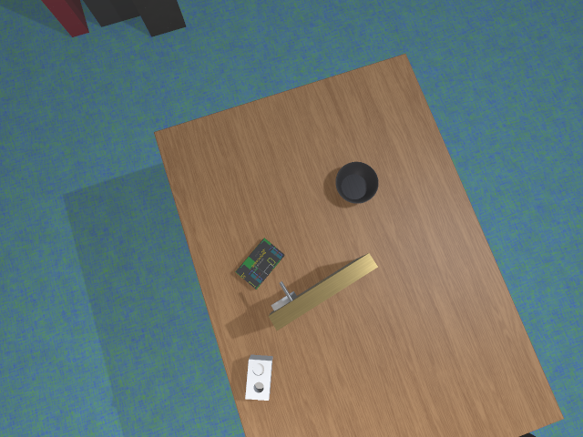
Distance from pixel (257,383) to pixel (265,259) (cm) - 24.0 cm
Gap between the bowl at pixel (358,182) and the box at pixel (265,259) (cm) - 16.7 cm
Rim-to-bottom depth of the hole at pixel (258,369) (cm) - 0.6 cm
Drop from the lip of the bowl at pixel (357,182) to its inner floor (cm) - 3.6 cm
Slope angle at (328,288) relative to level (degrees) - 0°
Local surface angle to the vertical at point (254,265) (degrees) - 90°
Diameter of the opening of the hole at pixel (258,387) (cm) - 1.9 cm
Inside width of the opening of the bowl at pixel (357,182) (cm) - 8.7 cm
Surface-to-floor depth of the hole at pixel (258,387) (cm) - 3.0 cm
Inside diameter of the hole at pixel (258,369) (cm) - 2.2 cm
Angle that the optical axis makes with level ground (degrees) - 80°
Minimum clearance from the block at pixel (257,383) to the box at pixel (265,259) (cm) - 12.9 cm
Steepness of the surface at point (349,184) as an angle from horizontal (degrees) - 0°
